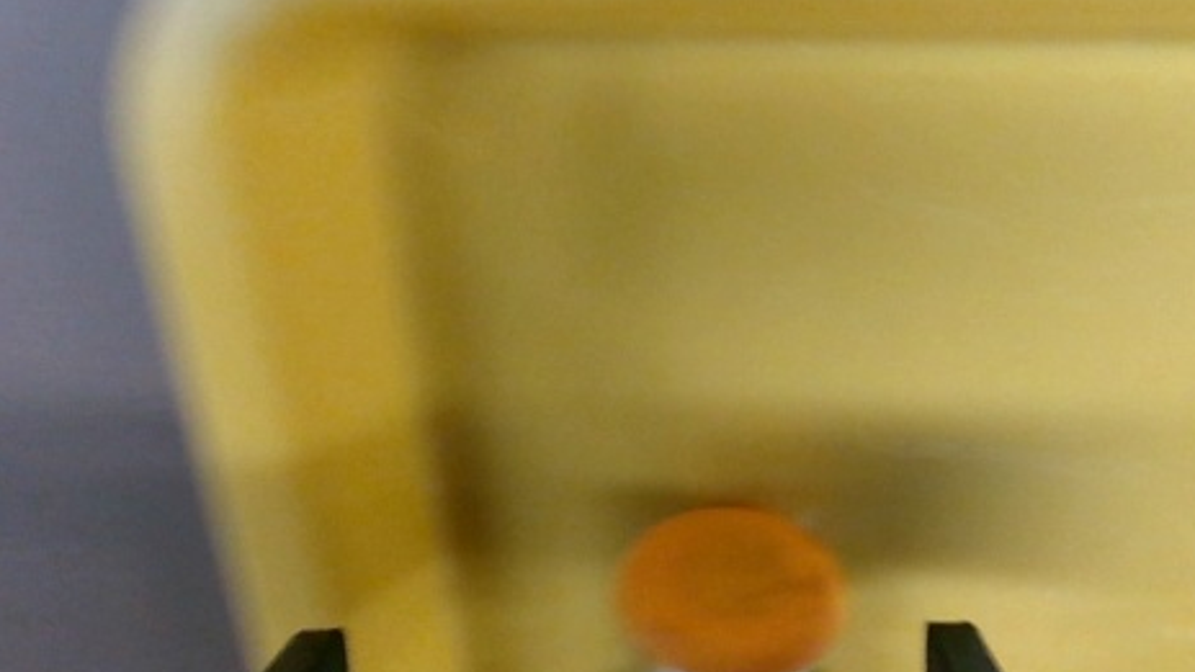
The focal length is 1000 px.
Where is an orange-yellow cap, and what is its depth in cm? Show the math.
Location: (730, 593)
Edge pixels: (619, 605), (843, 587)
Size in the image = sqrt((843 - 619)**2 + (605 - 587)**2) = 225 px
Physical size ~ 3.8 cm
Depth = focal length * physical size / size in the image = 1000 * 3.8 / 225 = 16.9 cm
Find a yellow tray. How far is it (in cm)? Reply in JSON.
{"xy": [1044, 233], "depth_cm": 15.5}
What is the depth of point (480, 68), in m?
0.15
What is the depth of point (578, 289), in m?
0.17
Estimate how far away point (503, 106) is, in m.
0.16
